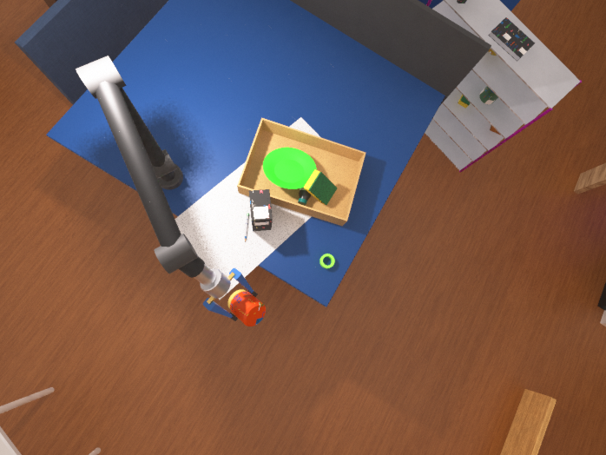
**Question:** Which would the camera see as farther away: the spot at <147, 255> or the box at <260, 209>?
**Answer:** the spot at <147, 255>

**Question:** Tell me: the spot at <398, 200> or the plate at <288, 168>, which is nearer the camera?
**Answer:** the plate at <288, 168>

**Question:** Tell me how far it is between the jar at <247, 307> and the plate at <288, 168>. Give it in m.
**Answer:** 0.5 m

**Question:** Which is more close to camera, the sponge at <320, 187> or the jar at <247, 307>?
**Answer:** the jar

